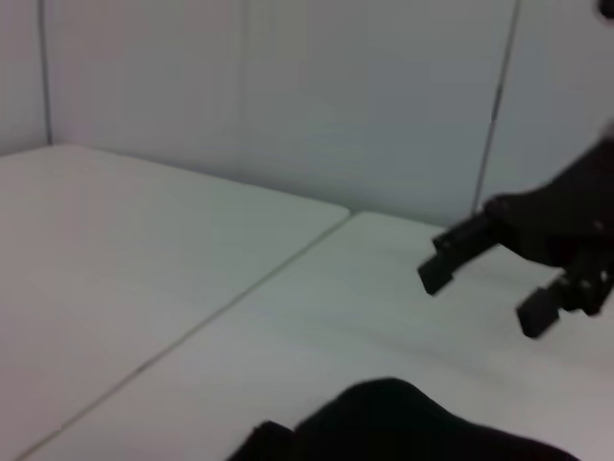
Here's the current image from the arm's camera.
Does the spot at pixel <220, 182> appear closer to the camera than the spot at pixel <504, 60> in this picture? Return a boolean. false
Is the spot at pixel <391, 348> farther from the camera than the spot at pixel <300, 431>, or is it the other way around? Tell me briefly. The spot at pixel <391, 348> is more distant.
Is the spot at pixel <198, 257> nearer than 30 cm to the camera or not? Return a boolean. false
